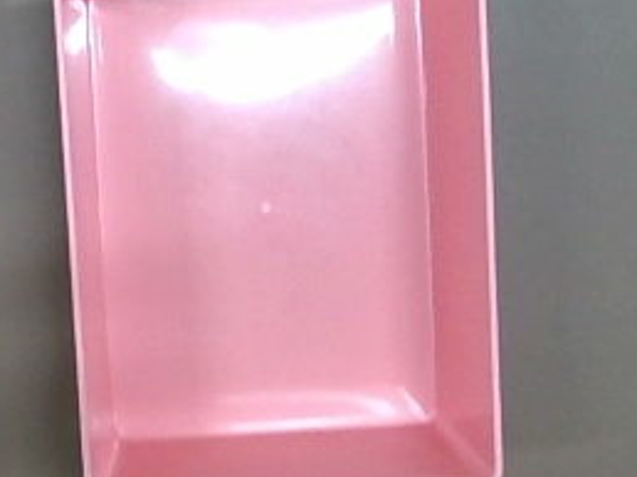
Input: How far does the spot at (593, 174) lie from the point of view of this shot?
Output: Around 669 mm.
Input: Checking: how far is the spot at (230, 240) from my camera right now?
Output: Depth: 639 mm.
Input: What's the distance between the spot at (230, 240) and the spot at (428, 25)?
Output: 190 mm
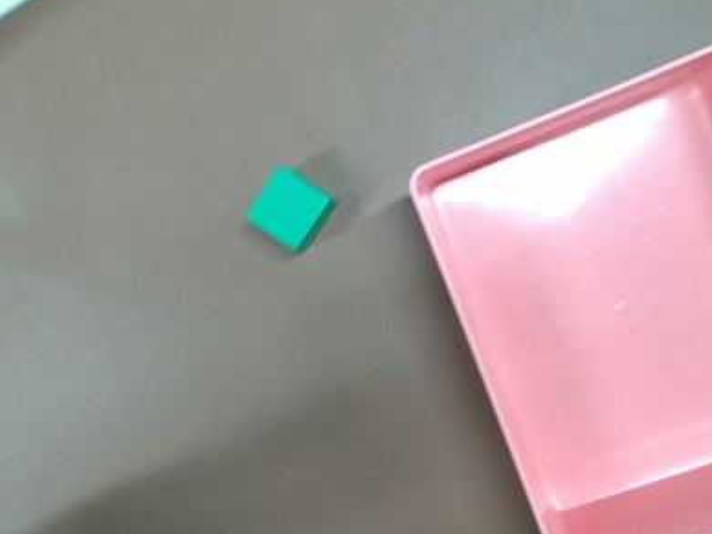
Input: How far does the spot at (33, 44) lie from the point of view of this shot?
Output: Around 622 mm.
Input: Checking: how far is the spot at (24, 10) from my camera right now?
Output: Depth: 621 mm.
Input: What's the distance between the spot at (344, 489) and the spot at (33, 44)?
Output: 468 mm
